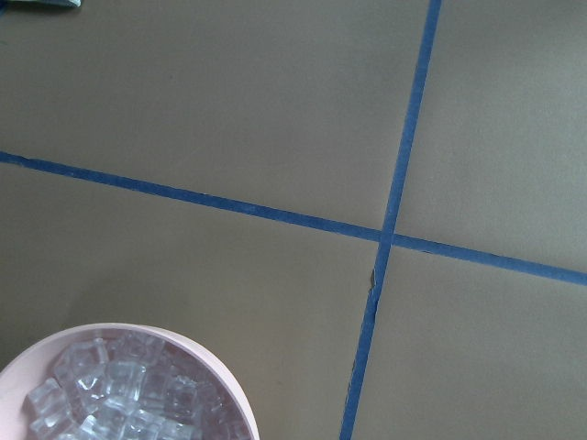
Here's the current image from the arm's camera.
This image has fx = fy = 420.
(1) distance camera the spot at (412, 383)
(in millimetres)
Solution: 351 mm
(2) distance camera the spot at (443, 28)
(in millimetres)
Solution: 371 mm
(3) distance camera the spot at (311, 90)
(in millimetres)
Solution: 377 mm
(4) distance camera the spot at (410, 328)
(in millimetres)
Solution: 355 mm
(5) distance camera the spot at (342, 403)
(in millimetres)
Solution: 354 mm
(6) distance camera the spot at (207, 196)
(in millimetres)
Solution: 377 mm
